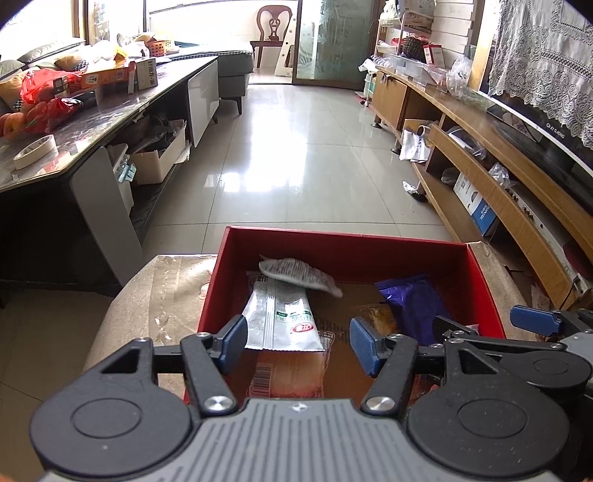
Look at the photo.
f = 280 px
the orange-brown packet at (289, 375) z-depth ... 202mm
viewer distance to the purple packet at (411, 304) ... 245mm
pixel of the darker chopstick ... No darker chopstick in view
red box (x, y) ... (345, 247)
